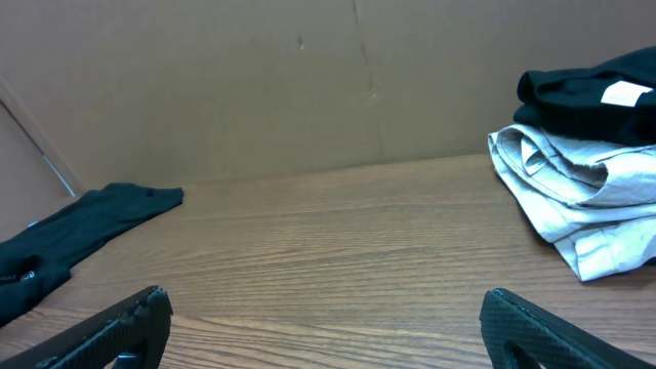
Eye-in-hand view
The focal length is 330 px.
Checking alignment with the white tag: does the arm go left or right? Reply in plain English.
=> The white tag? right.
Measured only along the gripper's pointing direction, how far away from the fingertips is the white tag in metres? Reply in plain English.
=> The white tag: 0.234 meters.
